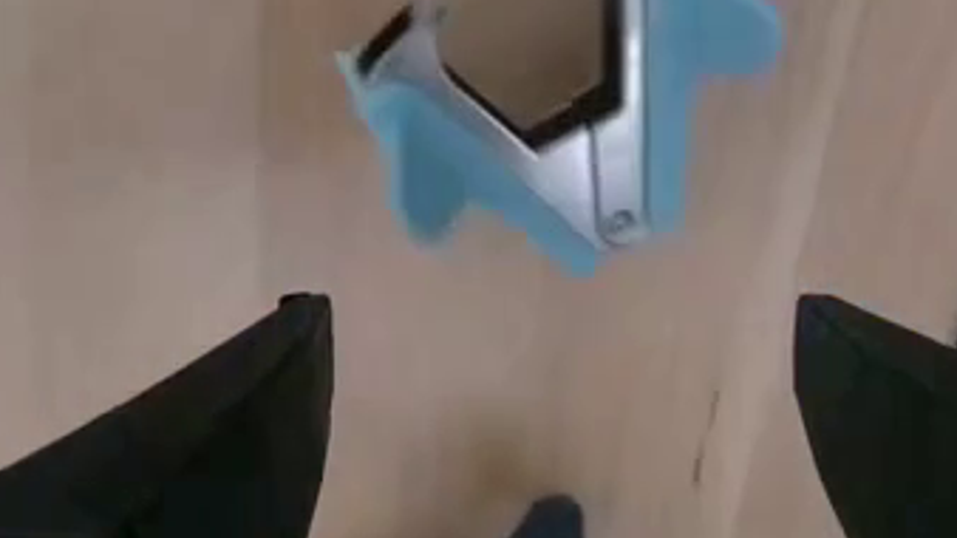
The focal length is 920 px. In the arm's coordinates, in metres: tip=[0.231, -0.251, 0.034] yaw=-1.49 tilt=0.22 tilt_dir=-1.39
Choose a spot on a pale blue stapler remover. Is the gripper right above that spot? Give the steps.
Pale blue stapler remover: pixel (579, 176)
Spot straight below the gripper: (496, 224)
Offset right in the picture ≈ 0.009 m
Offset up in the picture ≈ 0.012 m
Picture right, in the arm's axes = (cos(yaw), sin(yaw)) = (cos(-1.49), sin(-1.49)) = (0.081, -0.997)
Picture up, in the arm's axes = (-sin(yaw), cos(yaw)) = (0.997, 0.081)
Move = offset right * picture right + offset up * picture up = 0.009 * (0.081, -0.997) + 0.012 * (0.997, 0.081) = (0.013, -0.008) m
Target = tip + move = (0.231, -0.251) + (0.013, -0.008) = (0.244, -0.259) m
Length of the move = sqrt(0.013^2 + (-0.008)^2) = 0.015 m
Lined up (within 0.02 m)? 0.015 < 0.02, so yes
